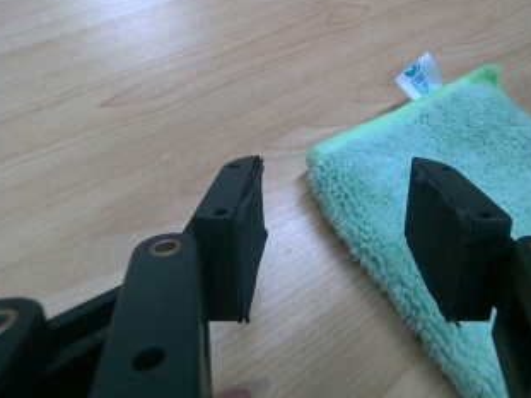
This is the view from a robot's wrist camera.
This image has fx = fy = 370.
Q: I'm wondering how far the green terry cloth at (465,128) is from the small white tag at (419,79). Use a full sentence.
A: The actual distance between the small white tag at (419,79) and the green terry cloth at (465,128) is close to 3.3cm.
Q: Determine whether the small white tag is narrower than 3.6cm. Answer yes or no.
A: Yes
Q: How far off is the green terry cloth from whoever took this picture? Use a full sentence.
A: The camera sees the green terry cloth at a depth of 17.3cm.
